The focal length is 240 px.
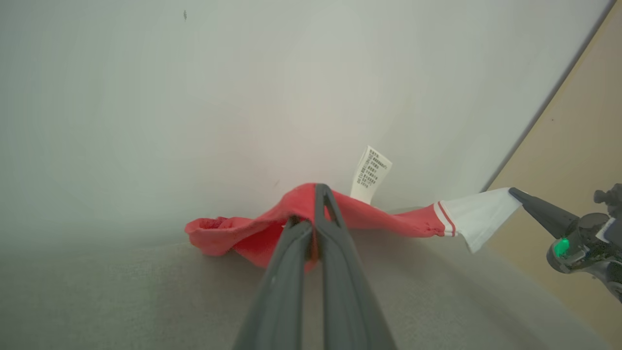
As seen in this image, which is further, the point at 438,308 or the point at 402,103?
the point at 402,103

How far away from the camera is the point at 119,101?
27.5 centimetres

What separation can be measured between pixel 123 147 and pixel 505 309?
666mm

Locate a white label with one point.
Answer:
(372, 174)

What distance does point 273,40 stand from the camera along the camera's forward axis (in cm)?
33.8

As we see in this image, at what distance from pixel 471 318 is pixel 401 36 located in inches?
20.33

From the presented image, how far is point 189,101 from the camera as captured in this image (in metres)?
0.318

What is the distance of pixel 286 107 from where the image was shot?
0.403 m

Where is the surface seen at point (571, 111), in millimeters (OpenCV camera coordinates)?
(877, -256, 738)

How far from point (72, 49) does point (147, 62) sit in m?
0.071

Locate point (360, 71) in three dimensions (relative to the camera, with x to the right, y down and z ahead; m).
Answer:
(0.094, -0.222, 0.447)

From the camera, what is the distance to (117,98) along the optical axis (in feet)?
0.895

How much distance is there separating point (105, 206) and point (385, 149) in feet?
1.868

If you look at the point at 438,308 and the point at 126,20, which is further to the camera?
the point at 438,308

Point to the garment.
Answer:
(243, 233)

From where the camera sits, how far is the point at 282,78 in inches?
14.71

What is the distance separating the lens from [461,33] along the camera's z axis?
1.733 feet

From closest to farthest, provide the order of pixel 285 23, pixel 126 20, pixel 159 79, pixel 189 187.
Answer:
1. pixel 126 20
2. pixel 159 79
3. pixel 285 23
4. pixel 189 187

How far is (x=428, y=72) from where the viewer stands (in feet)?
1.765
